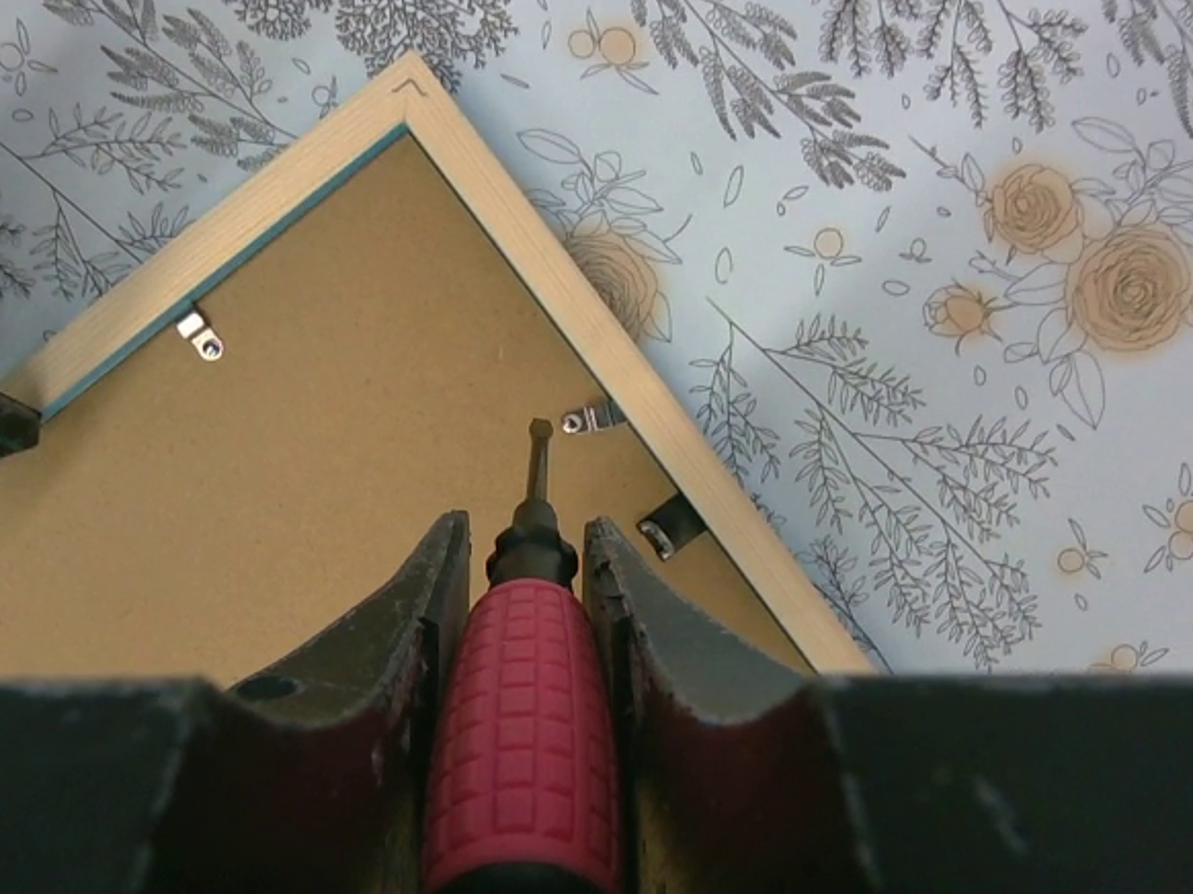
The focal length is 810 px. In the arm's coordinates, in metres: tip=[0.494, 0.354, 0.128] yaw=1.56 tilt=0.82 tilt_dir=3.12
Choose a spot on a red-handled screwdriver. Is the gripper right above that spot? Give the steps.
Red-handled screwdriver: at (521, 837)
Spot straight below the gripper: (526, 534)
Offset right in the picture ≈ -0.001 m
Offset up in the picture ≈ -0.017 m
Picture right, in the arm's axes = (cos(yaw), sin(yaw)) = (cos(1.56), sin(1.56)) = (0.011, 1.000)
Picture up, in the arm's axes = (-sin(yaw), cos(yaw)) = (-1.000, 0.011)
Move = offset right × picture right + offset up × picture up = -0.001 × (0.011, 1.000) + (-0.017) × (-1.000, 0.011) = (0.017, -0.001) m
Target = tip + move = (0.494, 0.354) + (0.017, -0.001) = (0.511, 0.353) m
Length of the move = √(0.017² + (-0.001)²) = 0.017 m
Lined up (within 0.02 m)? 0.017 < 0.02, so yes
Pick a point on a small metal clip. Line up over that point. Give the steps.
Small metal clip: at (193, 324)
Spot straight below the gripper: (526, 534)
Offset right in the picture ≈ -0.100 m
Offset up in the picture ≈ 0.047 m
Picture right, in the arm's axes = (cos(yaw), sin(yaw)) = (cos(1.56), sin(1.56)) = (0.011, 1.000)
Picture up, in the arm's axes = (-sin(yaw), cos(yaw)) = (-1.000, 0.011)
Move = offset right × picture right + offset up × picture up = -0.100 × (0.011, 1.000) + 0.047 × (-1.000, 0.011) = (-0.048, -0.099) m
Target = tip + move = (0.494, 0.354) + (-0.048, -0.099) = (0.446, 0.255) m
Length of the move = √((-0.048)² + (-0.099)²) = 0.110 m
Lined up before the move (within 0.02 m)? 0.110 ≥ 0.02, so no
